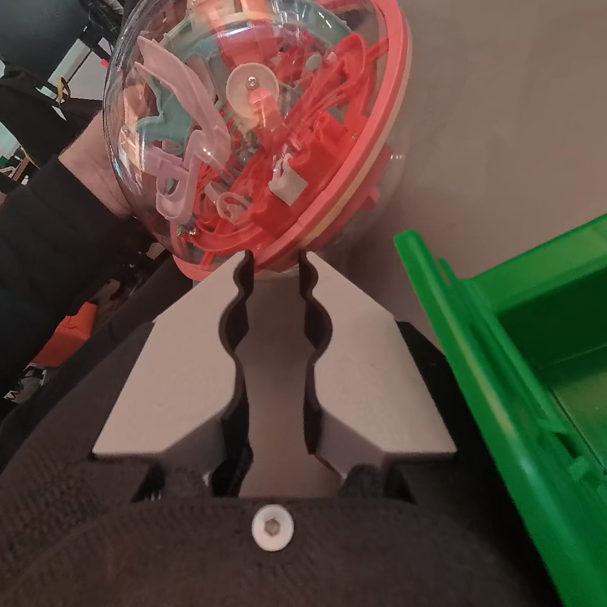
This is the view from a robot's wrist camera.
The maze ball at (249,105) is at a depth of 0.133 m.
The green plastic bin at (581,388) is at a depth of 0.133 m.
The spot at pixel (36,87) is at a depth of 1.025 m.
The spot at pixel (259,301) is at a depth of 0.255 m.
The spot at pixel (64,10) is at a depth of 2.486 m.
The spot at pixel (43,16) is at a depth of 2.481 m.
